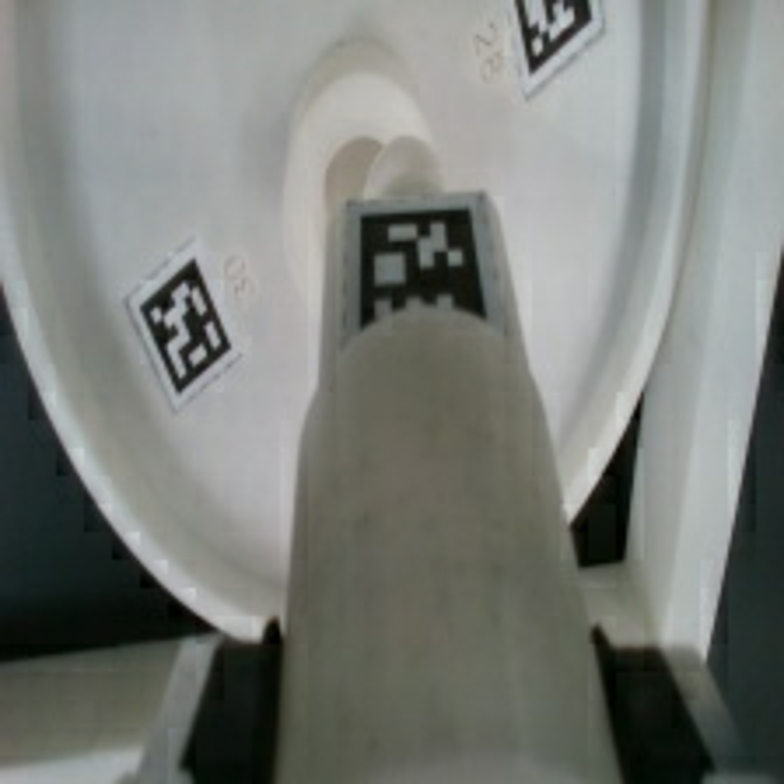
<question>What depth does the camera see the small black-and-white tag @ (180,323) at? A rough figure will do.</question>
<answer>about 0.17 metres</answer>
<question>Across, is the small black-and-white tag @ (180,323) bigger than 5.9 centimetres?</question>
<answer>nope</answer>
